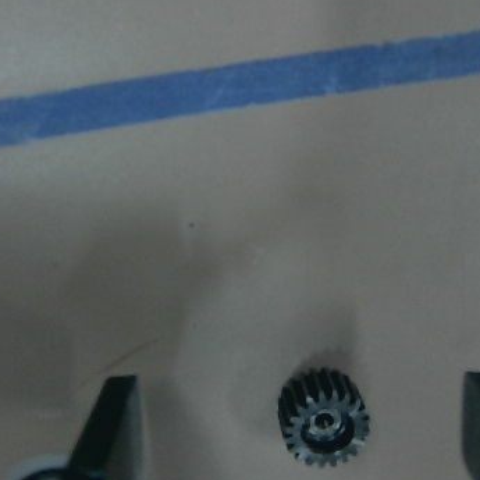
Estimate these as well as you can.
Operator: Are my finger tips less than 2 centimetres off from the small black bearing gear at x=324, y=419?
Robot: Yep.
